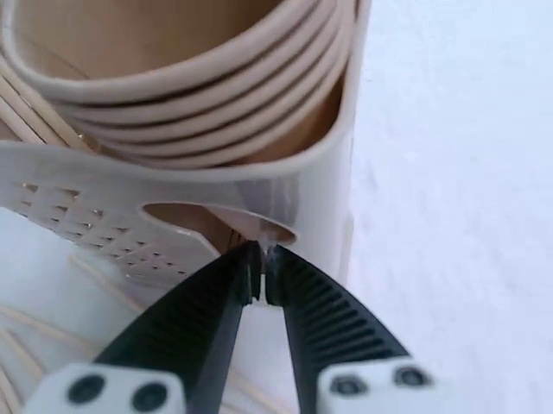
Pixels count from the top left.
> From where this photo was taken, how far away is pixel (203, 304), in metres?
0.101 metres
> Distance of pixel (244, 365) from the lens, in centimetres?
21.4 centimetres
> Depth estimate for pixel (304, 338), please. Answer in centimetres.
9.2 centimetres
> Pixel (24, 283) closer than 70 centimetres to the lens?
Yes
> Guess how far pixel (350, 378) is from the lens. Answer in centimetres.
7.6 centimetres
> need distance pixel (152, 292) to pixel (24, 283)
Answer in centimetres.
9.8 centimetres
